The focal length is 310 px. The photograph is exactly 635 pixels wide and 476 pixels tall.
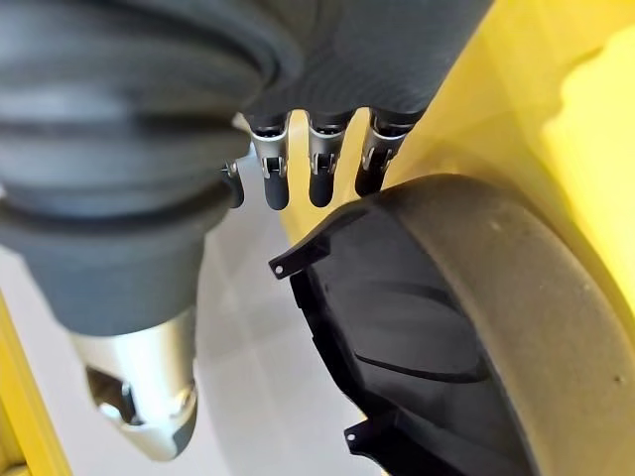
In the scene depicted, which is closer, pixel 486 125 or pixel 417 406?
pixel 486 125

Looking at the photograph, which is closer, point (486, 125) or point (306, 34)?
point (306, 34)

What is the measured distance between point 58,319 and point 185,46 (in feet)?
0.190

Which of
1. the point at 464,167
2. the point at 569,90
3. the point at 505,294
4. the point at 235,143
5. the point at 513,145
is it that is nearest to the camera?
the point at 235,143

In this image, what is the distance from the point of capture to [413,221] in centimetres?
9.6

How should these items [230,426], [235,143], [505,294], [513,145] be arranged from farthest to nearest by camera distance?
1. [230,426]
2. [513,145]
3. [505,294]
4. [235,143]

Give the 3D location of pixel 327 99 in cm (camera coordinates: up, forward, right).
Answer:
(4.2, 8.5, 0.7)

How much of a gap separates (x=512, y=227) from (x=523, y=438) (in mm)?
59

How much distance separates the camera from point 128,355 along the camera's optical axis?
71 mm

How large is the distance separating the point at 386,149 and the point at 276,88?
6.2 centimetres

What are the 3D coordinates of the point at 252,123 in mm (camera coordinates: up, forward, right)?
(50, 122, -19)

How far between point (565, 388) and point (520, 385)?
0.014 meters

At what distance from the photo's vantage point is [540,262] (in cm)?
9.6

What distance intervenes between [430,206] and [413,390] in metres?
0.176

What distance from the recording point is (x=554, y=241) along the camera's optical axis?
102 millimetres

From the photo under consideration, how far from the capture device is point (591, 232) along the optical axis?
0.120 metres

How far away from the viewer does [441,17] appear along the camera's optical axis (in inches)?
2.44

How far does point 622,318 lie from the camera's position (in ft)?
0.395

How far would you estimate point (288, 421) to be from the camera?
555mm

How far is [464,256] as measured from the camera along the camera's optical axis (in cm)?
9.1

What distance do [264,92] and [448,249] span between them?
0.215ft

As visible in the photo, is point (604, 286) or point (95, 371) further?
point (604, 286)

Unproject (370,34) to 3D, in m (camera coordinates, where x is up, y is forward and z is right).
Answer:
(0.045, 0.065, 0.014)
